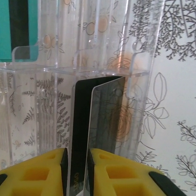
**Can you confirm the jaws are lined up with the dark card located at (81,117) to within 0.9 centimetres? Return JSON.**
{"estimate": false}

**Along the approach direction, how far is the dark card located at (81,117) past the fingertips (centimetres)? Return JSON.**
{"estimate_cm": 1.1}

